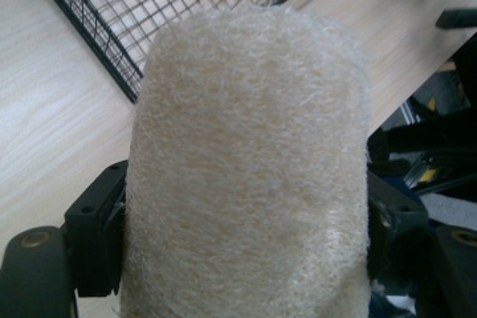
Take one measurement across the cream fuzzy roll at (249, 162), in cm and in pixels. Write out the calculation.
True size ≈ 5.7 cm
Opposite edges: (131, 161), (365, 164)
Size in the image = sqrt((365 - 131)^2 + (164 - 161)^2) = 234 px
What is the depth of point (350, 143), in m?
0.065
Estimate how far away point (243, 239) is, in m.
0.060
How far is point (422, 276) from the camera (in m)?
0.068
